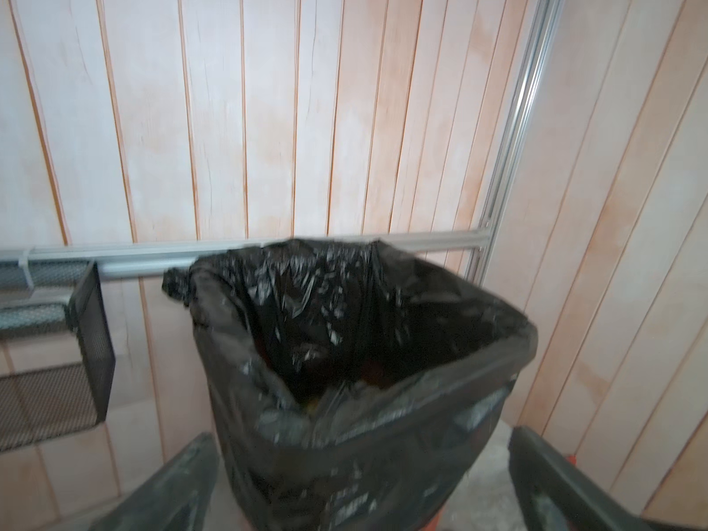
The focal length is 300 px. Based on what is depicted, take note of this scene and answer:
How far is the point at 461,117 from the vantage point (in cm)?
60.8

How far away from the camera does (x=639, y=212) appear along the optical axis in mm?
511

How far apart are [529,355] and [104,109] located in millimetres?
518

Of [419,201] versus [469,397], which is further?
[419,201]

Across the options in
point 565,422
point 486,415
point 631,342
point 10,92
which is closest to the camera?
point 486,415

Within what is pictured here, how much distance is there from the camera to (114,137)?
365mm

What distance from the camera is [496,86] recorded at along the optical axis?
2.034 ft

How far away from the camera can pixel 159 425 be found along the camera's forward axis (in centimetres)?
49.1

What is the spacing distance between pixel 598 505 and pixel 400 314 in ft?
1.277

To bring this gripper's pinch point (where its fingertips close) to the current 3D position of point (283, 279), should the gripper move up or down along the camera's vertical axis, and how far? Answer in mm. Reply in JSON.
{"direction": "up", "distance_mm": 34}

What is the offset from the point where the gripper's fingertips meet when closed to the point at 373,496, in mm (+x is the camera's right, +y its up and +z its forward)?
(13, -110, 129)

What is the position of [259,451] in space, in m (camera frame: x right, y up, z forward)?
(-0.052, -0.097, 0.164)

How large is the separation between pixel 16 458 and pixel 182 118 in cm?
47.7

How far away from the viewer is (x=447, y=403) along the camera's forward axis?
0.213m

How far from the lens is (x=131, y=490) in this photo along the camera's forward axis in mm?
495

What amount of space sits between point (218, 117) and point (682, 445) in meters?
0.881

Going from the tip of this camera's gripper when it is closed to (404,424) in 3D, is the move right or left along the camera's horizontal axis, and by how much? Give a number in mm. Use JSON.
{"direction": "right", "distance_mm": 31}

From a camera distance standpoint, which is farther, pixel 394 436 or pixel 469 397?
pixel 469 397

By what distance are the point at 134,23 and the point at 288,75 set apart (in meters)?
0.176

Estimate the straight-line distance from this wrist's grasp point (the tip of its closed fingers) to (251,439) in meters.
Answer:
0.103

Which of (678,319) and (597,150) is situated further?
(597,150)

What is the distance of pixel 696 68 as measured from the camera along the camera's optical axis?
0.449m

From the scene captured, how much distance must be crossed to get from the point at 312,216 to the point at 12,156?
0.348 meters

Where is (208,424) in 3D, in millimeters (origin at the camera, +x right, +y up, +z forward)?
(-259, -267, 536)

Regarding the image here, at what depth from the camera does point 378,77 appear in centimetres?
50.2

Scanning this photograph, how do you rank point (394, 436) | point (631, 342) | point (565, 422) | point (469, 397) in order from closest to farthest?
point (394, 436)
point (469, 397)
point (631, 342)
point (565, 422)

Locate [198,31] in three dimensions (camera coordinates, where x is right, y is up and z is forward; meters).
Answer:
(-0.187, 0.265, 0.375)
